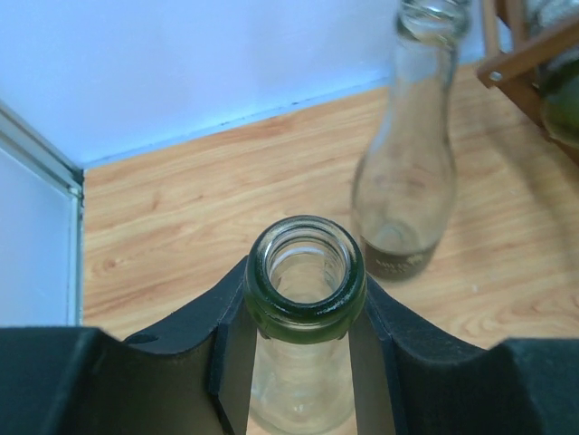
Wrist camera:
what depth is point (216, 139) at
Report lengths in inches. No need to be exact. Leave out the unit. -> 21
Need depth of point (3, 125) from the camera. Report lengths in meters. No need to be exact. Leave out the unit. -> 0.46
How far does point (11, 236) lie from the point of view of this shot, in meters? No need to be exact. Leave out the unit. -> 0.44
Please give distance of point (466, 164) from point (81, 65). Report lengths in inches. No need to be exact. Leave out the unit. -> 18
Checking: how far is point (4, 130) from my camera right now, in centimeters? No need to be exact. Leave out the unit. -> 46
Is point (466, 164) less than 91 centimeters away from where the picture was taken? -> yes
